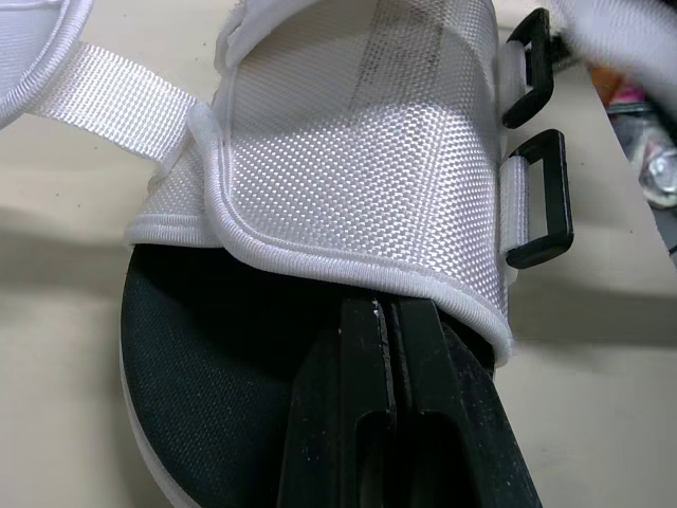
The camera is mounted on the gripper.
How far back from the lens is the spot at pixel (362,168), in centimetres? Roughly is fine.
about 10 cm

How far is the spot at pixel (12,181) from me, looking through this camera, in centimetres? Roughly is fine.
about 15 cm

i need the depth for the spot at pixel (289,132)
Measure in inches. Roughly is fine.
about 4 in

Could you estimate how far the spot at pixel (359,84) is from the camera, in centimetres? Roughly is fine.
about 10 cm

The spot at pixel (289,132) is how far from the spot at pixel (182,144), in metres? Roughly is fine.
about 0.04 m

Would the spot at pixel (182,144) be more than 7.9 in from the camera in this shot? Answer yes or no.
no

